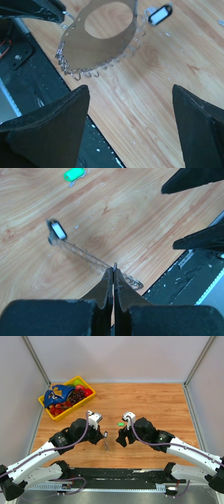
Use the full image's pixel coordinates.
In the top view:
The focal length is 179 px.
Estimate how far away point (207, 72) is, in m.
0.296
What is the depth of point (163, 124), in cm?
30.4
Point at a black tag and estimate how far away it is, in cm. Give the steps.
Position in the image: (158, 14)
Opposite edges: (149, 23), (172, 6)
Apparent size = sqrt((172 - 149)^2 + (23 - 6)^2) = 29 px
True size ≈ 5.0 cm
Distance from the camera = focal length * true size / apparent size = 179 * 5.0 / 29 = 30.9 cm
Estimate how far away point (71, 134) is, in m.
0.106
